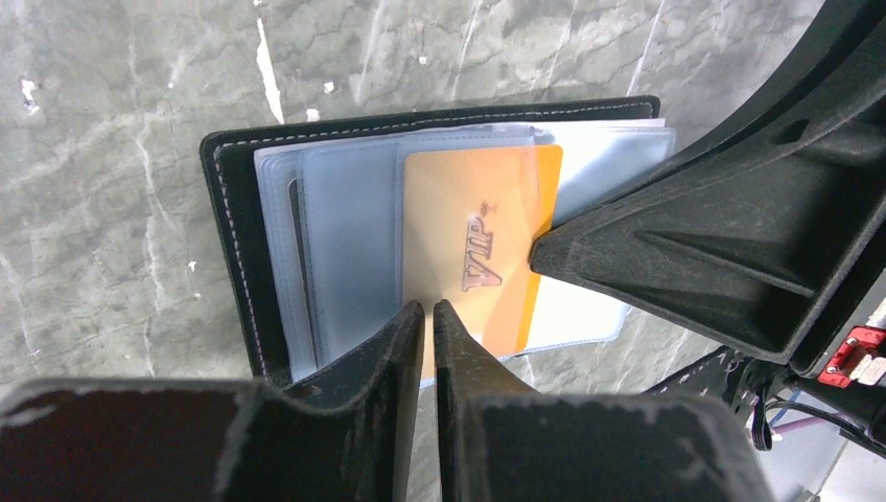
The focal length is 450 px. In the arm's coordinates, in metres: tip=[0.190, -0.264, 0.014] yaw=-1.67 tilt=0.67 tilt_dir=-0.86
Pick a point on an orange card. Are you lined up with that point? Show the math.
Orange card: pixel (478, 192)
Going straight down, the gripper lands at: (405, 288)
Error right in the image ≈ 0.020 m
Error up in the image ≈ 0.036 m
Image right, in the arm's axes = (cos(yaw), sin(yaw)) = (cos(-1.67), sin(-1.67)) = (-0.099, -0.995)
Image up, in the arm's axes = (-sin(yaw), cos(yaw)) = (0.995, -0.099)
Move = error right × image right + error up × image up = 0.020 × (-0.099, -0.995) + 0.036 × (0.995, -0.099) = (0.034, -0.023) m
Target = tip + move = (0.190, -0.264) + (0.034, -0.023) = (0.224, -0.287) m
Distance to move = √(0.034² + (-0.023)²) = 0.041 m
Lined up (within 0.02 m)? 0.041 ≥ 0.02, so no
